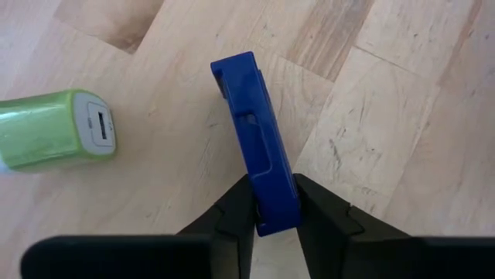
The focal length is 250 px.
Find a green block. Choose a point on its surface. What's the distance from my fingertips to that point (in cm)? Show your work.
Where the fingertips would meet: at (272, 183), depth ~ 10.9 cm
Green block: at (58, 128), depth ~ 9.4 cm
Ahead = object depth - fingertip depth = 9.4 - 10.9 = -1.5 cm
Right of the fingertips ~ -8.3 cm
Down from the fingertips ~ -2.3 cm
Distance = sqrt(ahead**2 + right**2 + down**2) = sqrt((-1.5)**2 + (-8.3)**2 + (-2.3)**2) = 8.7 cm
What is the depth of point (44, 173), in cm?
11.9
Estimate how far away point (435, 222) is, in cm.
11.1
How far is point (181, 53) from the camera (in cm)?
12.0
